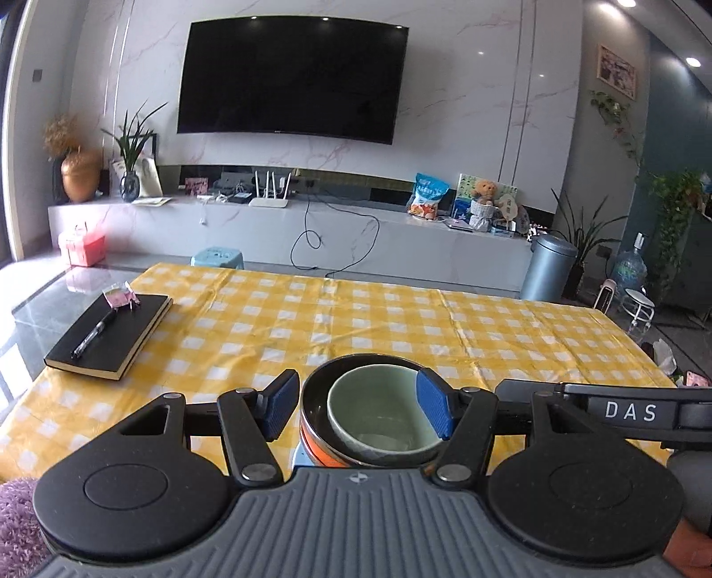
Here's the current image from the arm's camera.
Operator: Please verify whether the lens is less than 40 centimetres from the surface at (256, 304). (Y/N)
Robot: N.
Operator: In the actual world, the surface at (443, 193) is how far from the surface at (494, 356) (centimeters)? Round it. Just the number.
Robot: 144
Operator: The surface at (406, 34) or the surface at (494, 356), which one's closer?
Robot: surface at (494, 356)
